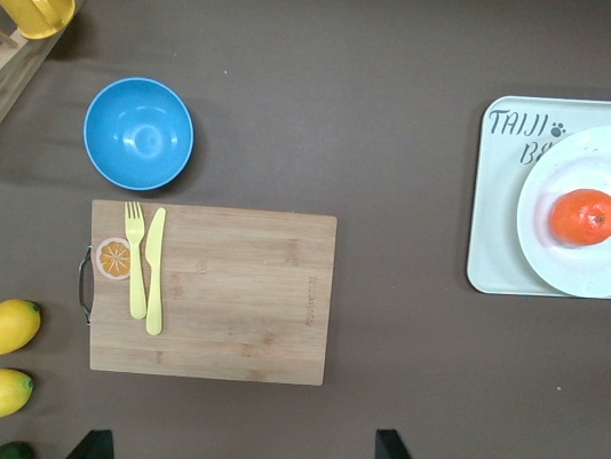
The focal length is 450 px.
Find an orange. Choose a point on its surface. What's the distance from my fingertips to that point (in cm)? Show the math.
Where the fingertips would meet: at (245, 439), depth: about 16.4 cm
Orange: at (584, 215), depth: about 55.9 cm
Ahead = object depth - fingertip depth = 55.9 - 16.4 = 39.5 cm
Right of the fingertips: about 40.6 cm
Down from the fingertips: about -13.3 cm
Straight-line distance = sqrt(ahead^2 + right^2 + down^2) = sqrt(39.5^2 + 40.6^2 + (-13.3)^2) = 58.2 cm
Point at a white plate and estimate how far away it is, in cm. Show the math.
Pixel: (596, 158)
Opposite edges: (576, 134), (576, 295)
Apparent size = 295 - 134 = 161 px
Physical size: about 22.1 cm
Distance = focal length * physical size / apparent size = 450 * 22.1 / 161 = 61.8 cm
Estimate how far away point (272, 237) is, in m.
0.596
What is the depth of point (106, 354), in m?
0.619
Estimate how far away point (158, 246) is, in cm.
59.5
